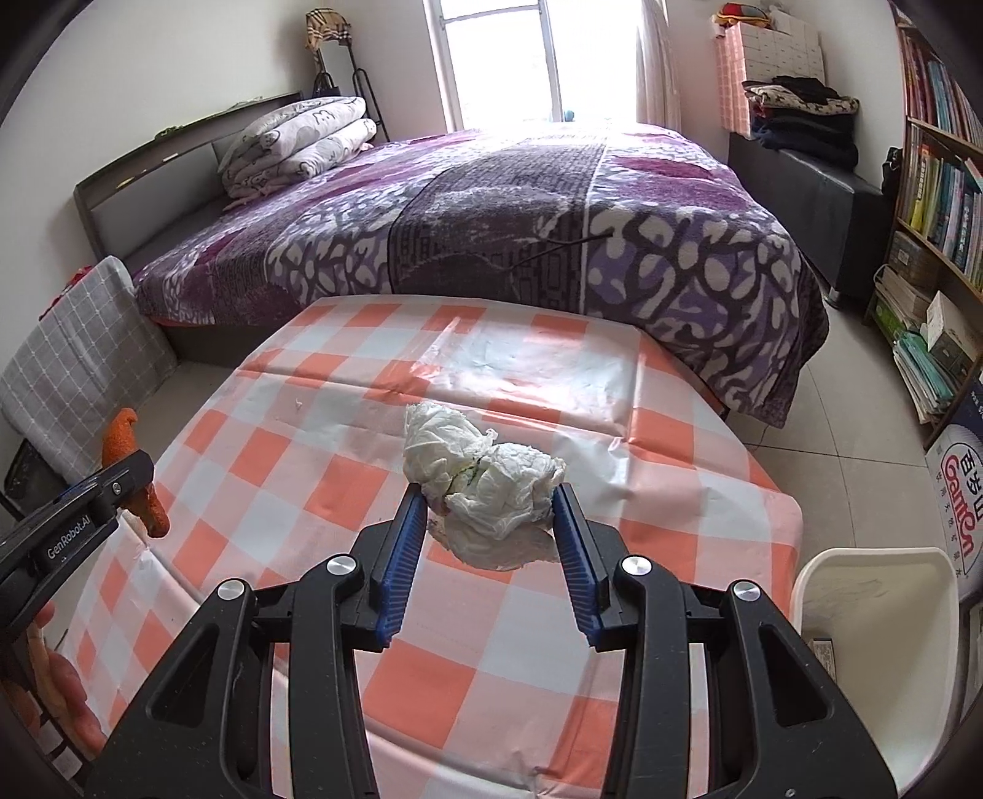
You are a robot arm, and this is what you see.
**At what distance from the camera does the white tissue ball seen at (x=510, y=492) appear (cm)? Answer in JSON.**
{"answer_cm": 10.9}

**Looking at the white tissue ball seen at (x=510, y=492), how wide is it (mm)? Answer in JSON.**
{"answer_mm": 31}

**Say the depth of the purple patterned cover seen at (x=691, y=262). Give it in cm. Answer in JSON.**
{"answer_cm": 34.9}

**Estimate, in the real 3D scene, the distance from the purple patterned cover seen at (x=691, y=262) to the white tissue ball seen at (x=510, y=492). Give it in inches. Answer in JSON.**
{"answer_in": 14.4}

